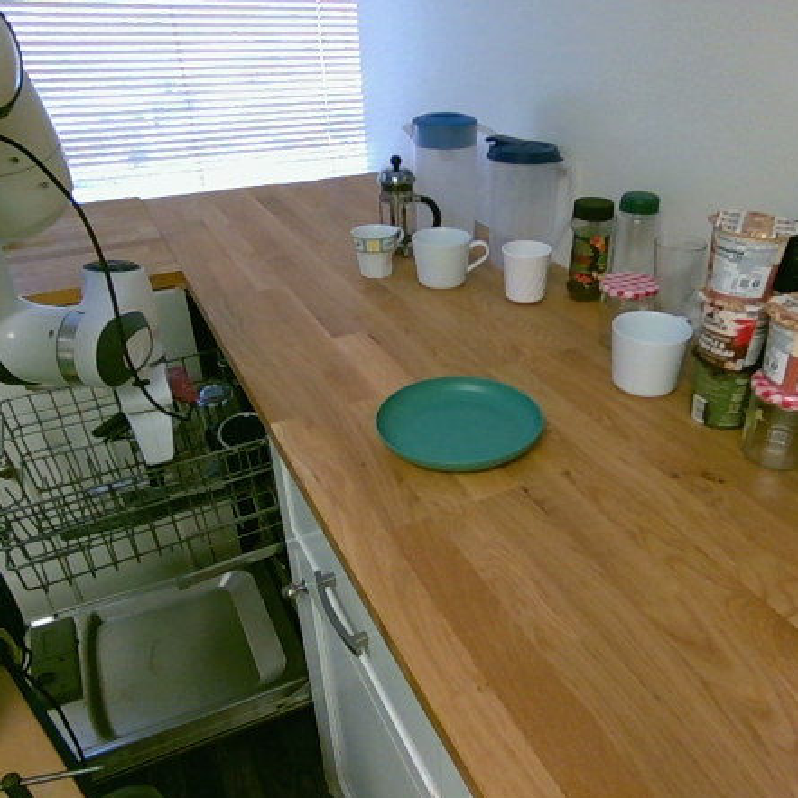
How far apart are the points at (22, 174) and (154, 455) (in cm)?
40.8
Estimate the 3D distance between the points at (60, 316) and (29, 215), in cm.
17.9
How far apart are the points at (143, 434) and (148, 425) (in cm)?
1.4
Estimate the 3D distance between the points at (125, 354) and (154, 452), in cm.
16.2
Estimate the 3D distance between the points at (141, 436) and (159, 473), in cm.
15.2
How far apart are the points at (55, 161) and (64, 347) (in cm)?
23.2
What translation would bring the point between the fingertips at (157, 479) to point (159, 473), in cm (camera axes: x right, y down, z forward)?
1.1, -0.9, -1.8
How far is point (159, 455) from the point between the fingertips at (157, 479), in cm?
14.8
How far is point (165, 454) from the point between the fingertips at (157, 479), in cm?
14.9
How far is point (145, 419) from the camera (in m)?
0.92
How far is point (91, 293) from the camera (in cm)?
84.5
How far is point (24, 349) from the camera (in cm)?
80.9
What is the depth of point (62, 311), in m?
0.83
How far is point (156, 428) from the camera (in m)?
0.93
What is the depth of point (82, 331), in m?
0.81
